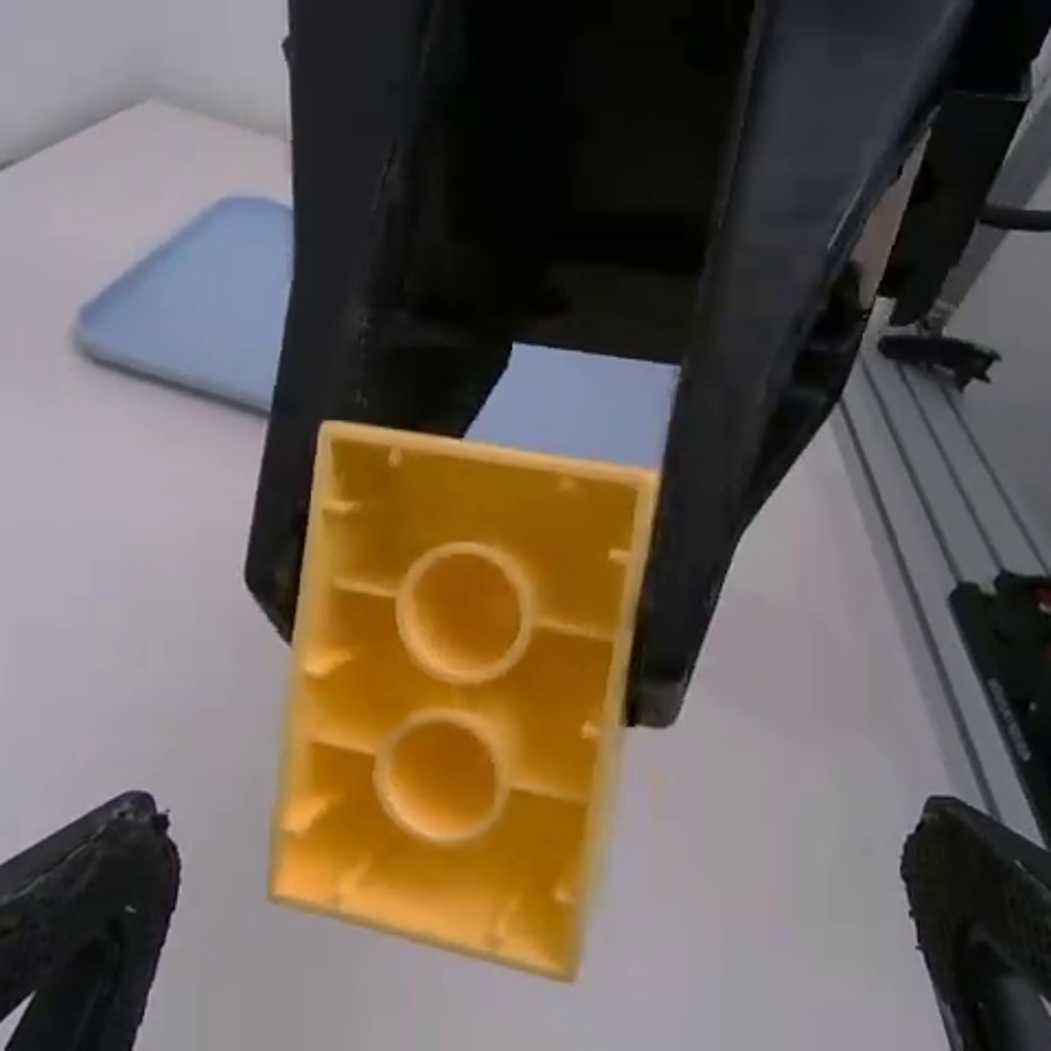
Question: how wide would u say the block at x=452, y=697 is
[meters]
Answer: 0.031 m.

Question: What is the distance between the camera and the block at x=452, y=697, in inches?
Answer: 3.2 in.

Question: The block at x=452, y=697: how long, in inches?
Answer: 1.8 in.

